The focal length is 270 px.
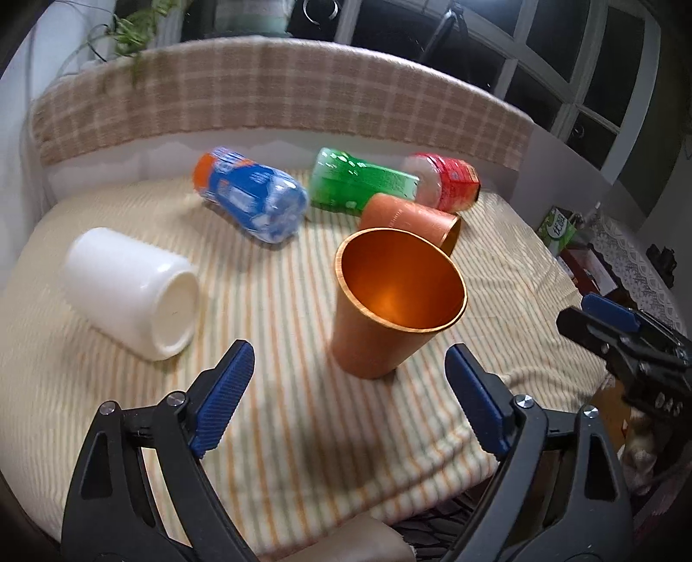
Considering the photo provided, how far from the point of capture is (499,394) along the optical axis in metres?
0.07

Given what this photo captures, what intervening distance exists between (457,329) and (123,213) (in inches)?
15.73

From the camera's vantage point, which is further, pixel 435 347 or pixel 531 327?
pixel 531 327

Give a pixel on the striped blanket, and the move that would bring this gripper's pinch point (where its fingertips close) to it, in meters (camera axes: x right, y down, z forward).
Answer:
(281, 329), offset (-0.048, 0.007, 0.062)

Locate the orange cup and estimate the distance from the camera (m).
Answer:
(392,303), 0.184 m

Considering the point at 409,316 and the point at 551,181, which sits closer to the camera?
the point at 409,316

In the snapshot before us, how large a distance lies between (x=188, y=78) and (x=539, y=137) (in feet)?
2.21

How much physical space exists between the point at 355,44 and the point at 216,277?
3.664ft

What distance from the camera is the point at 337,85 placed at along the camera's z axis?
0.973 ft

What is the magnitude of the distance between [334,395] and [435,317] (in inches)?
3.32

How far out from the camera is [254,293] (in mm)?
209

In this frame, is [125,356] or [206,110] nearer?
[125,356]

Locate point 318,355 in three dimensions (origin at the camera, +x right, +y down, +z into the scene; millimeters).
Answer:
(-20, 58, 184)

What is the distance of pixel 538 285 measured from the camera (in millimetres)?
295

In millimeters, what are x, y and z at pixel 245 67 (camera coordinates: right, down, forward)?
(-129, -261, 244)

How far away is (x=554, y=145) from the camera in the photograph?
0.45 metres

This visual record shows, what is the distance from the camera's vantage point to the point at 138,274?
0.381 feet

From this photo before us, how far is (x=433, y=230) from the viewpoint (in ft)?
0.70

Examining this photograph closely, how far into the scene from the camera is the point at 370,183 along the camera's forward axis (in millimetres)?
278
